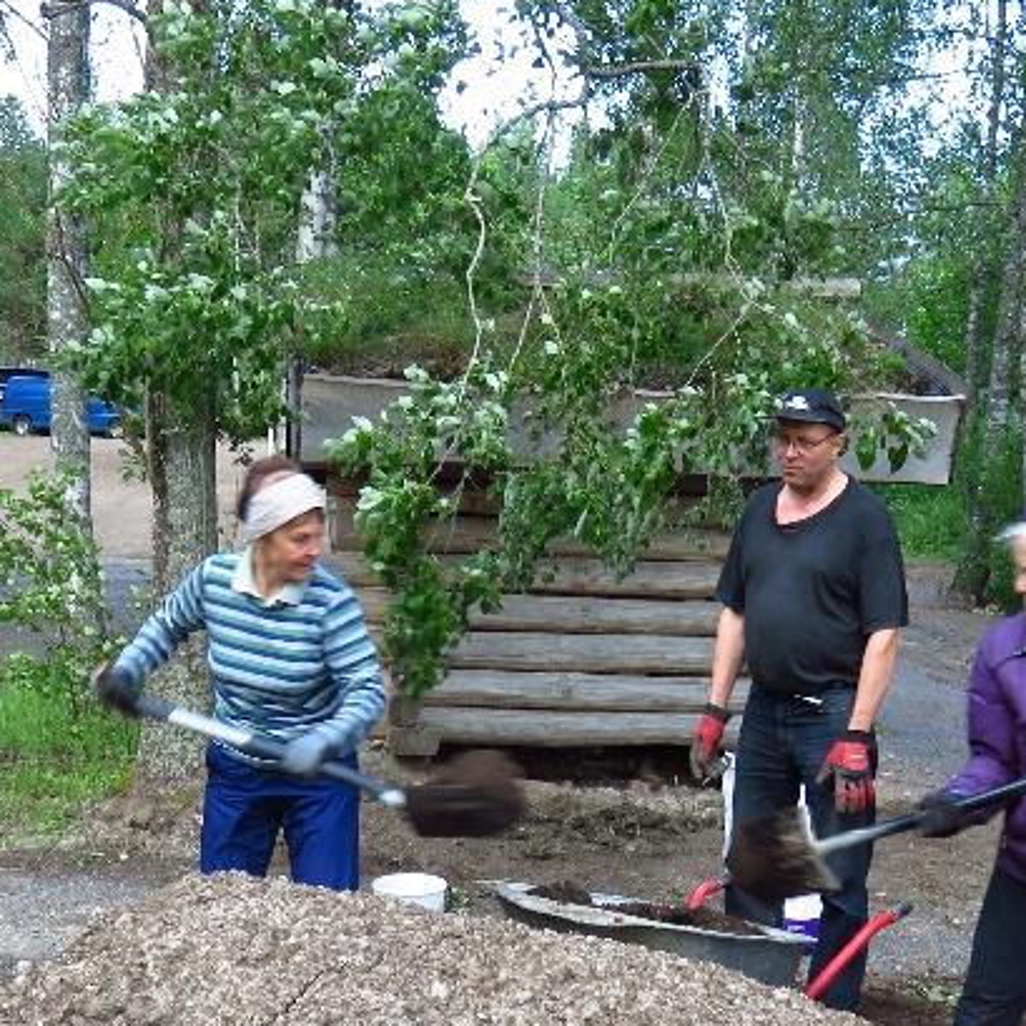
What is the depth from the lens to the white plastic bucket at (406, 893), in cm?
412.1
